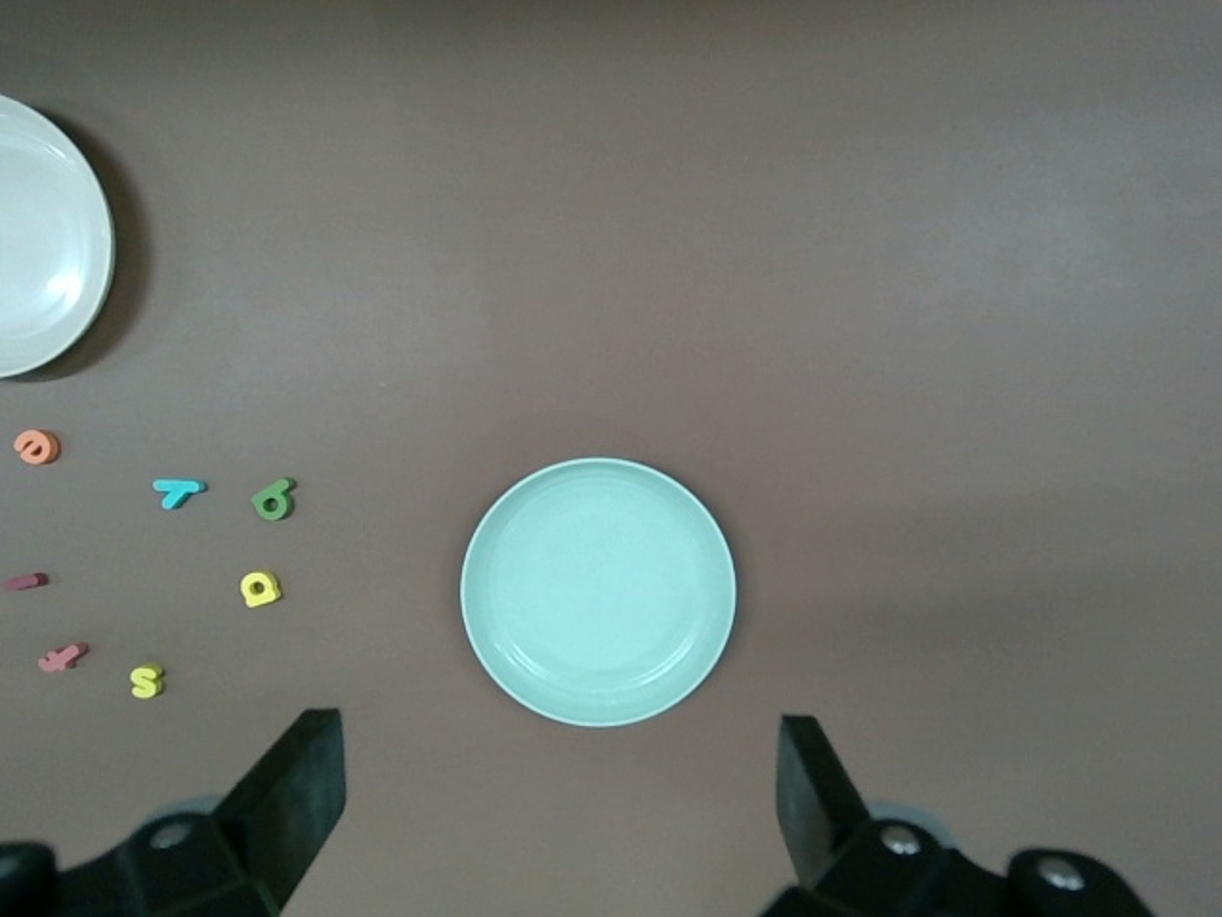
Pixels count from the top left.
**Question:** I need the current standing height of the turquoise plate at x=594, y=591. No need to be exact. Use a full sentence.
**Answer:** In this pose, the height of the turquoise plate at x=594, y=591 is 20 mm.

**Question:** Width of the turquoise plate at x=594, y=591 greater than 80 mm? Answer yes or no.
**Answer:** yes

